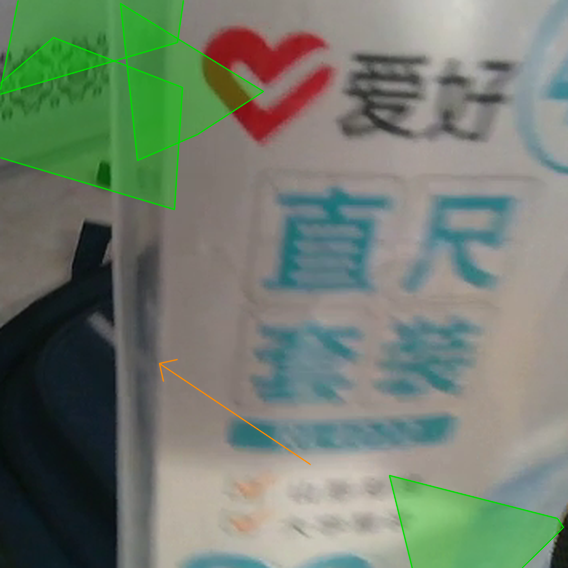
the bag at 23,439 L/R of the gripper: left
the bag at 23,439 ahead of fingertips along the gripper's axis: 18.8 cm
